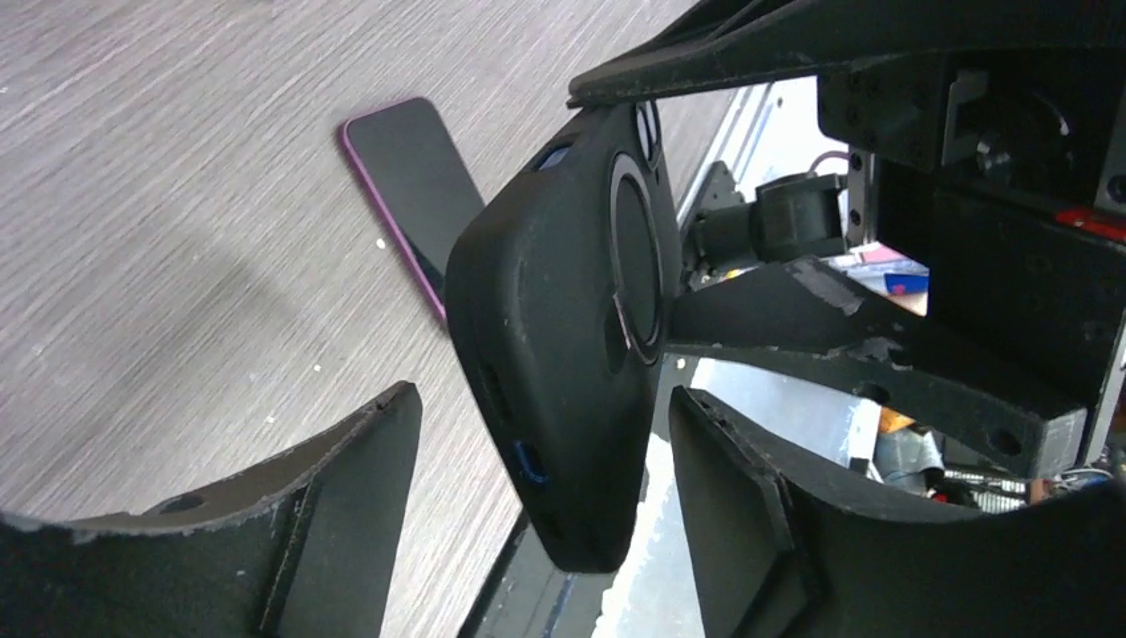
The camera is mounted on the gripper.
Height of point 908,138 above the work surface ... 271 mm
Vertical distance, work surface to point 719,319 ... 212 mm
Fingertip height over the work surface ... 200 mm
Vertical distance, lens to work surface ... 309 mm
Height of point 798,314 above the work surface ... 234 mm
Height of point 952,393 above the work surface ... 275 mm
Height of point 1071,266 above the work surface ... 301 mm
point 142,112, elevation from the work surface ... 0 mm
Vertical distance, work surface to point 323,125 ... 0 mm
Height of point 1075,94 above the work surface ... 304 mm
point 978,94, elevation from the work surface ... 287 mm
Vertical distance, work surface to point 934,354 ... 271 mm
